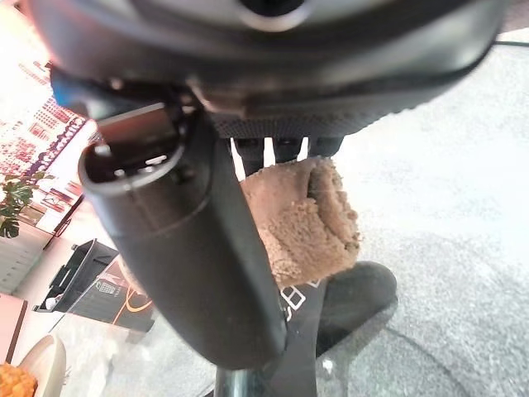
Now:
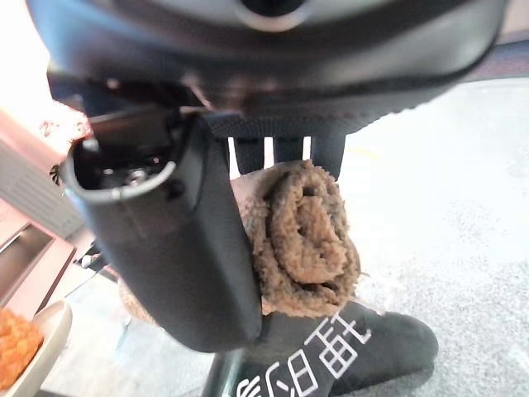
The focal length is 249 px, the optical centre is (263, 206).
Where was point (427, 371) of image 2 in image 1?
[393, 304]
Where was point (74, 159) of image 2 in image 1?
on the gripper
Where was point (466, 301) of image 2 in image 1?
[410, 240]
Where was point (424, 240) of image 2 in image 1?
[369, 201]
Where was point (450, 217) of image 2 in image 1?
[385, 177]
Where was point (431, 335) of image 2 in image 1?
[389, 273]
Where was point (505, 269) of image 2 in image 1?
[433, 208]
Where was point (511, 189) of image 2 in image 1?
[425, 145]
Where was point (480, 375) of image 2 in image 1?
[433, 294]
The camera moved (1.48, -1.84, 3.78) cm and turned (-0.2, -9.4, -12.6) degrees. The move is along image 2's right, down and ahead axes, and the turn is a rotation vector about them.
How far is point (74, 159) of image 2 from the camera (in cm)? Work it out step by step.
In image 1: it moves with the camera, so can't triangulate
Depth ≈ 6.0 cm
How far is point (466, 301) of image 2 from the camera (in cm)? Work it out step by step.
In image 1: (410, 240)
Lens distortion: small
Corrected for the turn = (410, 240) rotated by (0.2, 9.4, 12.6) degrees = (458, 283)
Disparity in y = 283 − 301 = -18 px
Pixels from centre = 283 − 206 = 77 px
Depth = (focal length × move down − pixels from centre × move ahead) / disparity = (249 × (-1.84) − 77 × 3.78) / (-18) = (-458.16 − 291.06) / (-18) = -749.22 / (-18) = 41.6 cm
